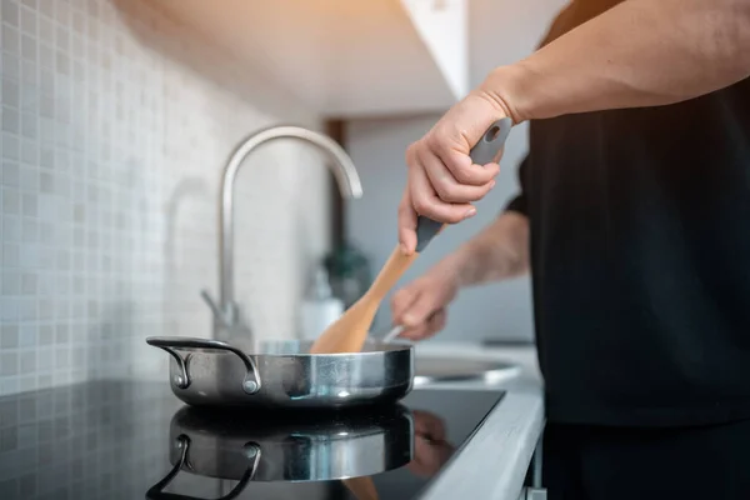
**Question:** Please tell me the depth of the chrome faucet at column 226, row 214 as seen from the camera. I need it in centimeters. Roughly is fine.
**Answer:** 141

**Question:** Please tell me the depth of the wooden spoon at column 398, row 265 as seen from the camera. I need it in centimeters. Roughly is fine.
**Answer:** 107

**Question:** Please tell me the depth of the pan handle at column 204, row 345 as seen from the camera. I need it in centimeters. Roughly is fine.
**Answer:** 94

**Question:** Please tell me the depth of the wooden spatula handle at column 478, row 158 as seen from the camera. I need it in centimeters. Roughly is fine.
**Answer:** 97

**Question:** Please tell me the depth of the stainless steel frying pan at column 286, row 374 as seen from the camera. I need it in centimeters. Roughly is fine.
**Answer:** 95

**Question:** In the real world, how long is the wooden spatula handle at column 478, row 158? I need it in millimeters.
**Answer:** 134

